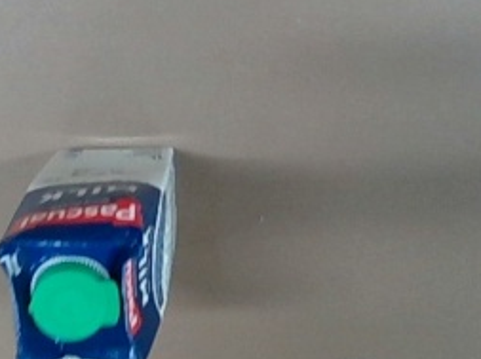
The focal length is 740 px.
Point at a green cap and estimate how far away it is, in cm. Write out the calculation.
Pixel: (76, 301)
Opposite edges: (31, 300), (118, 300)
Span in the image = 118 − 31 = 87 px
True span ≈ 3.5 cm
Depth = focal length × true span / span in the image = 740 × 3.5 / 87 = 29.8 cm
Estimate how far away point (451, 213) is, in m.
0.487
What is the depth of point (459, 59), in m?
0.468
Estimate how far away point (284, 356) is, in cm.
50.8
